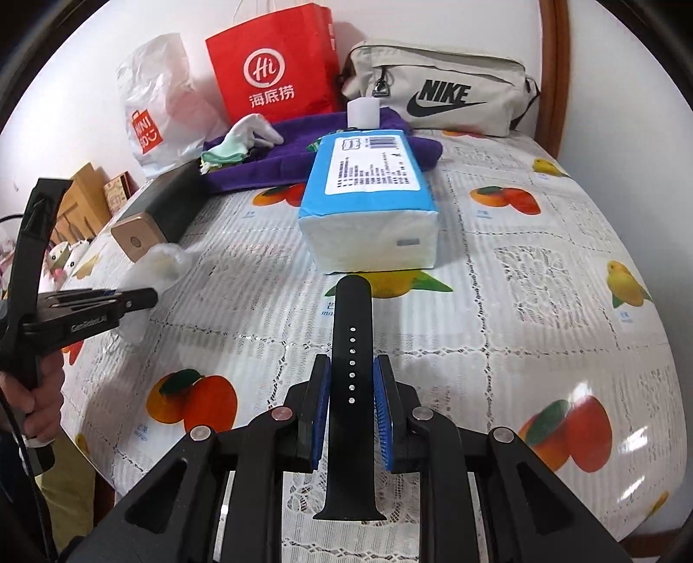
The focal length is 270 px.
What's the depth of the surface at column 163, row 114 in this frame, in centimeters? 33.0 cm.
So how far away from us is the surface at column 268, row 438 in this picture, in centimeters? 6.6 cm.
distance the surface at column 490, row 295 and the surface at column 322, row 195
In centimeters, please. 13.4 cm.
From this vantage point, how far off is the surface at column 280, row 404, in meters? 0.142 m.
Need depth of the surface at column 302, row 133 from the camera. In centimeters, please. 41.9 cm.
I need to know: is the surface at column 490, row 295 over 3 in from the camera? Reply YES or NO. YES.
